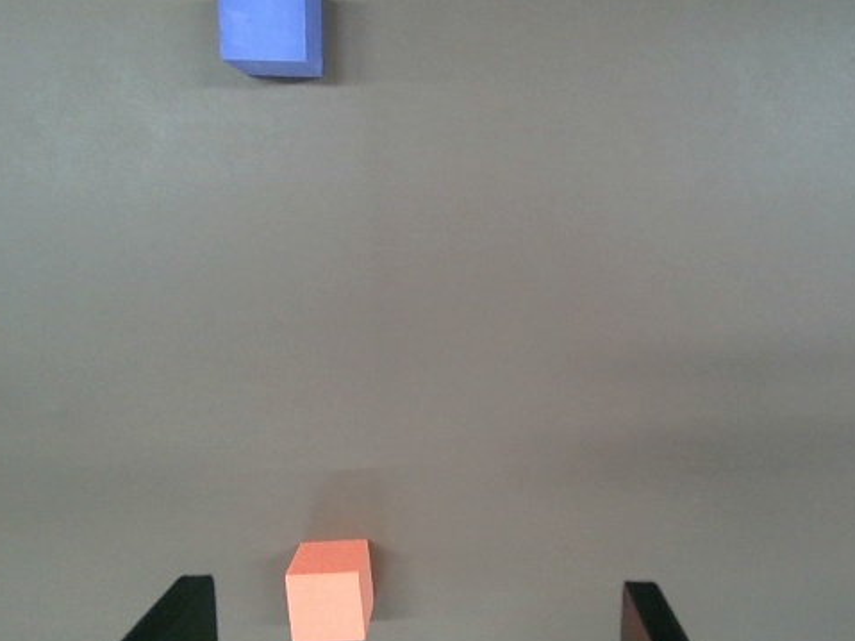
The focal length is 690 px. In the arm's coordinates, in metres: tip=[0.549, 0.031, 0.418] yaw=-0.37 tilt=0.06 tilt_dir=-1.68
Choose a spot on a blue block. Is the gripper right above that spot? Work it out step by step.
Blue block: pixel (270, 4)
Where the gripper would land: (445, 328)
Offset right in the image ≈ -0.116 m
Offset up in the image ≈ 0.237 m
Image right, in the arm's axes = (cos(yaw), sin(yaw)) = (cos(-0.37), sin(-0.37)) = (0.932, -0.362)
Image up, in the arm's axes = (-sin(yaw), cos(yaw)) = (0.362, 0.932)
Move = offset right × image right + offset up × image up = -0.116 × (0.932, -0.362) + 0.237 × (0.362, 0.932) = (-0.022, 0.263) m
Goal = tip + move = (0.549, 0.031) + (-0.022, 0.263) = (0.527, 0.294) m
Distance to move = √((-0.022)² + 0.263²) = 0.264 m
Lined up (within 0.02 m)? 0.264 ≥ 0.02, so no
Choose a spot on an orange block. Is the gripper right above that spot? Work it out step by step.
Orange block: pixel (329, 572)
Where the gripper would land: (445, 328)
Offset right in the image ≈ -0.097 m
Offset up in the image ≈ -0.192 m
Image right, in the arm's axes = (cos(yaw), sin(yaw)) = (cos(-0.37), sin(-0.37)) = (0.932, -0.362)
Image up, in the arm's axes = (-sin(yaw), cos(yaw)) = (0.362, 0.932)
Move = offset right × image right + offset up × image up = -0.097 × (0.932, -0.362) + (-0.192) × (0.362, 0.932) = (-0.160, -0.144) m
Goal = tip + move = (0.549, 0.031) + (-0.160, -0.144) = (0.389, -0.113) m
Distance to move = √((-0.160)² + (-0.144)²) = 0.215 m
Lined up (within 0.02 m)? 0.215 ≥ 0.02, so no
